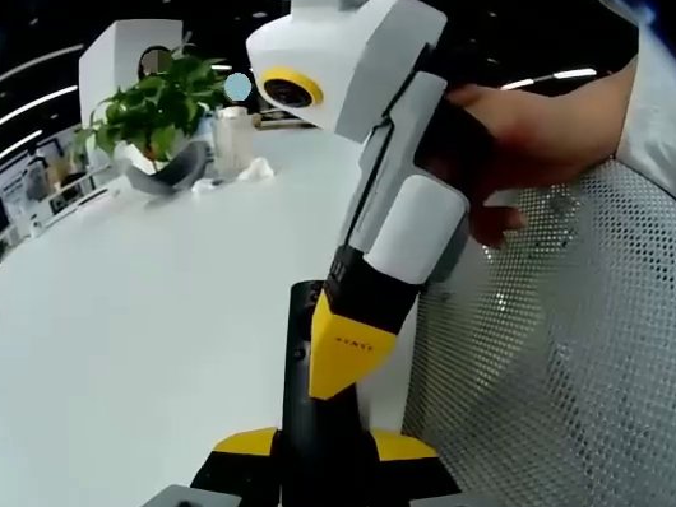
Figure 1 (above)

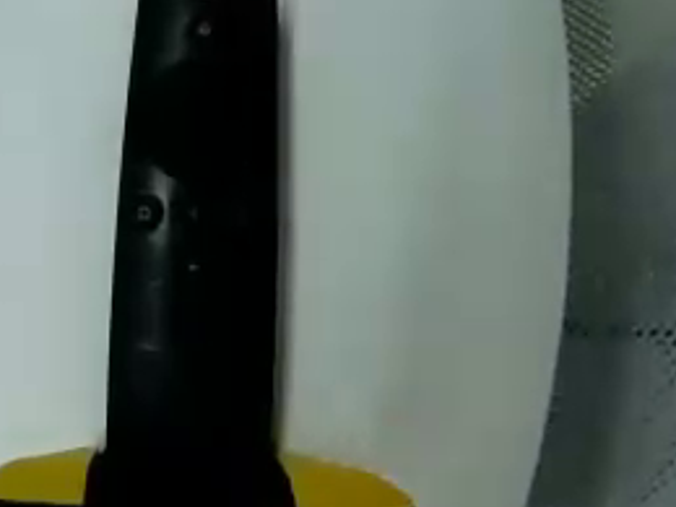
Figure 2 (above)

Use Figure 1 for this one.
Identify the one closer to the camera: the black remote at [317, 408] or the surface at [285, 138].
Of the black remote at [317, 408] and the surface at [285, 138], the lower depth value goes to the black remote at [317, 408].
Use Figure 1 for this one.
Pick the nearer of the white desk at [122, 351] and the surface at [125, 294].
In the depth comparison of the white desk at [122, 351] and the surface at [125, 294], the closer one is the white desk at [122, 351].
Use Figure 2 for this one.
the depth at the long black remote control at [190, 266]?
The picture puts the long black remote control at [190, 266] at a depth of 11.1 centimeters.
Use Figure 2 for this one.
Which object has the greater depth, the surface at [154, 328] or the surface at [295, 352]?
Between the surface at [154, 328] and the surface at [295, 352], the object deeper in the scene is the surface at [295, 352].
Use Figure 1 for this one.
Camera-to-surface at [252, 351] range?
The surface at [252, 351] lies at roughly 15.5 centimeters from the camera.
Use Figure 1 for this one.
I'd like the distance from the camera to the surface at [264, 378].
The camera sees the surface at [264, 378] at a depth of 13.9 centimeters.
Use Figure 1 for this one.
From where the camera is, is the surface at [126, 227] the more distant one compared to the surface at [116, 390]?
yes
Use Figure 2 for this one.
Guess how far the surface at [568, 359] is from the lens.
From the lens, the surface at [568, 359] is about 15.8 centimeters away.
